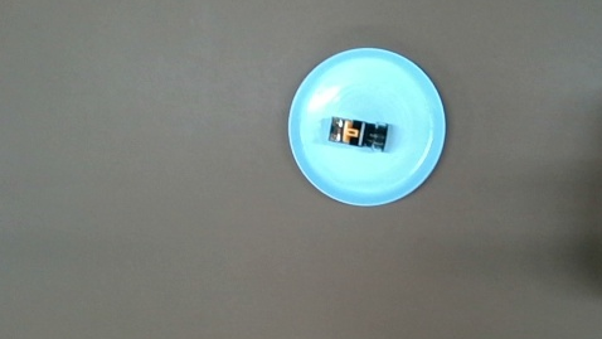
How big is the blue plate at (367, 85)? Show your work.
Real span ~ 18.6 cm
Opposite edges: (311, 183), (422, 71)
Span in pixels = sqrt((422 - 311)**2 + (183 - 71)**2) = 158 px
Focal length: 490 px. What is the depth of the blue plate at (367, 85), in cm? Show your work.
Depth = focal length * real span / span in pixels = 490 * 18.6 / 158 = 57.7 cm
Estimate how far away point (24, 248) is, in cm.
66.8
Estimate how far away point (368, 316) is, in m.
0.628
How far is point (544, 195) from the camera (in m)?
0.583
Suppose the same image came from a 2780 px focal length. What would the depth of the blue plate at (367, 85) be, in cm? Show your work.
Depth = focal length * real span / span in pixels = 2780 * 18.6 / 158 = 327.3 cm
